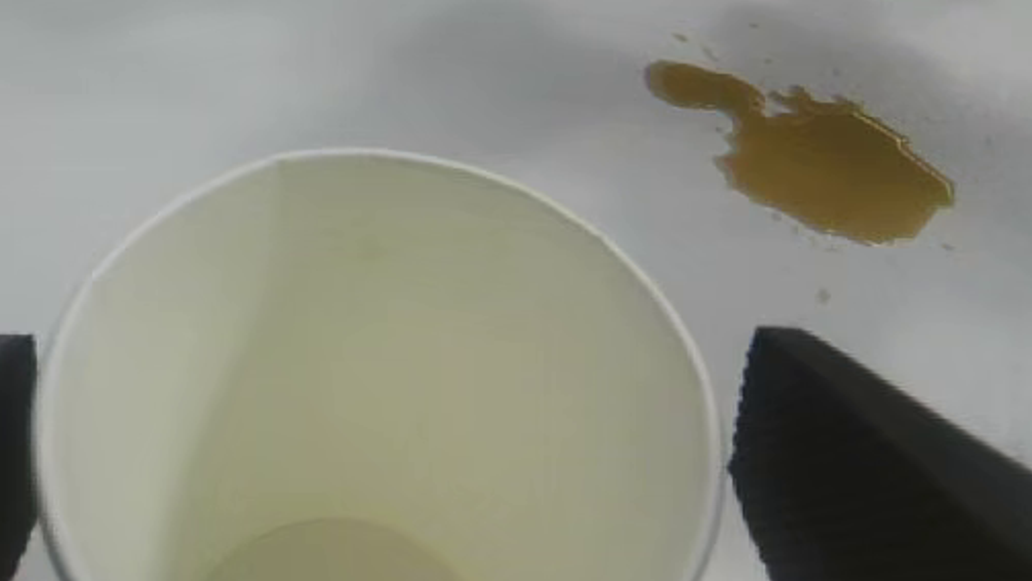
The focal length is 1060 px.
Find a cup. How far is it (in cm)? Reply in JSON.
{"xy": [331, 485], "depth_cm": 17.5}
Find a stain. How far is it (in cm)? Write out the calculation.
Location: (827, 163)
Edges: (647, 76), (931, 213)
Span in the image = sqrt((931 - 647)**2 + (213 - 76)**2) = 315 px
Real span ~ 8.4 cm
Depth = focal length * real span / span in the image = 1060 * 8.4 / 315 = 28.3 cm
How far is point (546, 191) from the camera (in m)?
0.269
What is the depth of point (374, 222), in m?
0.147
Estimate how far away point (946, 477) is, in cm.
8.7
